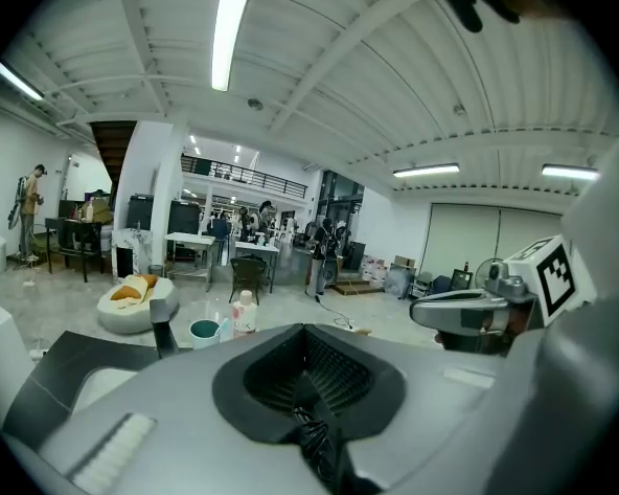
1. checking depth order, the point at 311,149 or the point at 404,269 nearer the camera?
point at 311,149
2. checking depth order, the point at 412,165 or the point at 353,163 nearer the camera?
point at 412,165
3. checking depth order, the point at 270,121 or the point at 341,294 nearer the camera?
point at 270,121
